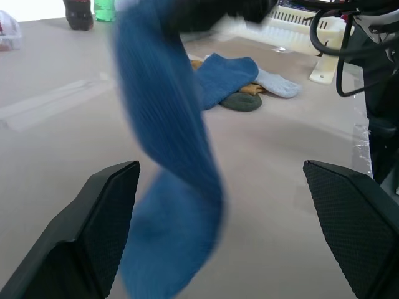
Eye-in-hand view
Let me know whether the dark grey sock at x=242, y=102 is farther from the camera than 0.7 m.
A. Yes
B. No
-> B
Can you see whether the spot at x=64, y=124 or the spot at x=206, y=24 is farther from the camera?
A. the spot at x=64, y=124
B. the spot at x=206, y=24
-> A
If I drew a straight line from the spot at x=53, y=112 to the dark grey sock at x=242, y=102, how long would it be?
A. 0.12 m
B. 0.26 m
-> B
